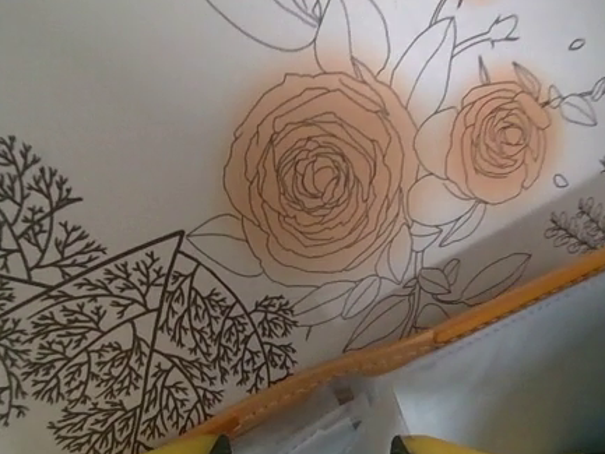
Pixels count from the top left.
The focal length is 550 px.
**Question:** Estimate how far from the lens the surface at (x=558, y=352) is. Answer in m. Number only.
**Answer:** 0.121

**Question:** The surface at (x=389, y=422) or the surface at (x=46, y=92): which one is farther away from the camera?
**Answer:** surface at (x=389, y=422)

**Question:** In three-dimensional space, how far apart are the surface at (x=133, y=196) and the surface at (x=389, y=422)? Answer in m. Number only.
**Answer:** 0.067

**Question:** Of the two, the surface at (x=587, y=256) and the surface at (x=310, y=217), which is closest to the camera?
**Answer:** surface at (x=310, y=217)

**Question:** What's the distance from my viewpoint to the surface at (x=116, y=90)? Answer in m. Number only.
**Answer:** 0.089

**Question:** Could you estimate how far the surface at (x=133, y=196) is from the camera? Answer in m. Number only.
**Answer:** 0.093

